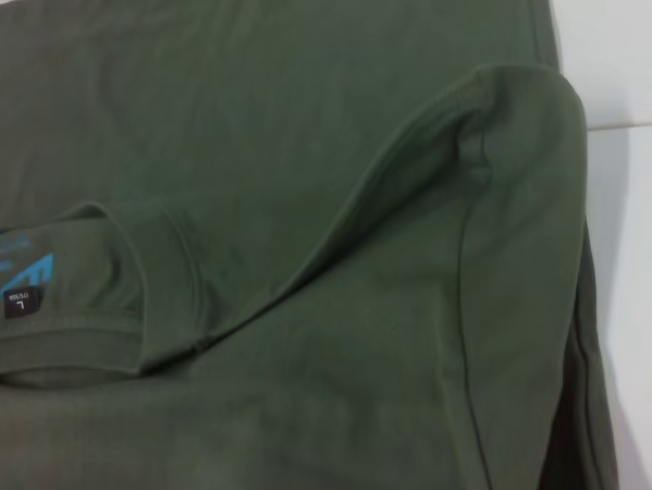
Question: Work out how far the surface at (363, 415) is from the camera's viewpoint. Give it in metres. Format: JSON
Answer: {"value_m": 0.242}

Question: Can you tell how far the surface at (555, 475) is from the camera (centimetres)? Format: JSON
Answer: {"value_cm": 21.5}

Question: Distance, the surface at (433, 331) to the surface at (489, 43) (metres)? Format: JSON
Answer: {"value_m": 0.170}

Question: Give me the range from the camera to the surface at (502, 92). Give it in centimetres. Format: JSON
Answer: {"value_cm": 28.4}

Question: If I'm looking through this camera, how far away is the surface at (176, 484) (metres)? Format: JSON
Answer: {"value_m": 0.248}

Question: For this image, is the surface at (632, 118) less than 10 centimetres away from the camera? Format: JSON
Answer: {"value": false}

